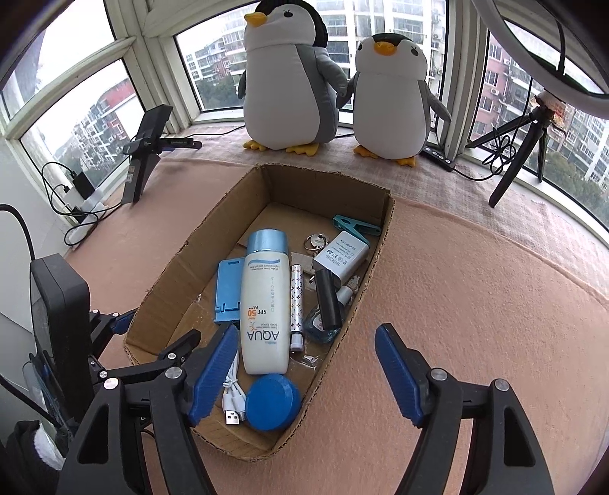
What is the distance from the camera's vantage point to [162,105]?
1.091 feet

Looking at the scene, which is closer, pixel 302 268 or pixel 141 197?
pixel 302 268

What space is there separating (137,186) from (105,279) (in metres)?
0.21

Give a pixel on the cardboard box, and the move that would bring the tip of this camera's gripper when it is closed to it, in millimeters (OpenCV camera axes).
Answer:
(213,244), offset (-102, -59, 115)

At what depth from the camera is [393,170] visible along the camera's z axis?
12.89 inches

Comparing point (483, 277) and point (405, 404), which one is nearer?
point (405, 404)

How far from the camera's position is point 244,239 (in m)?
0.27

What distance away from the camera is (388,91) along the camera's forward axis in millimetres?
244

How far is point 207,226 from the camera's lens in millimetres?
229

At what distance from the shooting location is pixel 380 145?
12.48 inches

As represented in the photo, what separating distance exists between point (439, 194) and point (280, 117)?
0.906ft

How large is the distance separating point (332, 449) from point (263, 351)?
4.27 inches

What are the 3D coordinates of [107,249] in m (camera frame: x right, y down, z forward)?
(-0.373, -0.027, 0.326)

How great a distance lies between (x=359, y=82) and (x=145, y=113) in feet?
1.48

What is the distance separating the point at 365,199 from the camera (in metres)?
0.23

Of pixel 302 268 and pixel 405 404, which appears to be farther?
pixel 302 268

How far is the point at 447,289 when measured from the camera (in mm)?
218

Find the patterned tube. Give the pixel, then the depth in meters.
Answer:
(296,305), 0.202 meters

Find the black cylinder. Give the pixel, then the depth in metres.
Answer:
(327,301), 0.192 metres

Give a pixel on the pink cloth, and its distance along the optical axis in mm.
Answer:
(476,305), 202 mm

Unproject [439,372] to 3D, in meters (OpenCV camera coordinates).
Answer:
(0.050, 0.040, 0.071)

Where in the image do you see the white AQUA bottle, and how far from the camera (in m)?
(265, 305), 0.200 m
